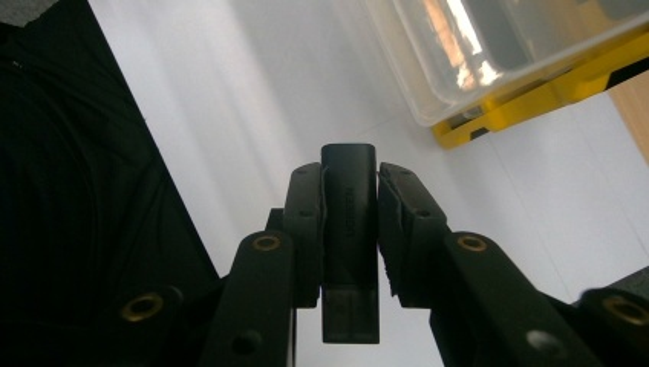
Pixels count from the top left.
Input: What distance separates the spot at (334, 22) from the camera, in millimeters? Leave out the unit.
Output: 384
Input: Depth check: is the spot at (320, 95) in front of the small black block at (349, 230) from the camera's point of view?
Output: no
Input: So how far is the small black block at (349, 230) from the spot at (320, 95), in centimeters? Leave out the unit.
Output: 30.8
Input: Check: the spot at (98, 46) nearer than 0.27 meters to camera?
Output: no
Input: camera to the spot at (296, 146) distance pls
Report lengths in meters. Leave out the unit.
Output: 0.379
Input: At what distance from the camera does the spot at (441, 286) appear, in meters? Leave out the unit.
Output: 0.071
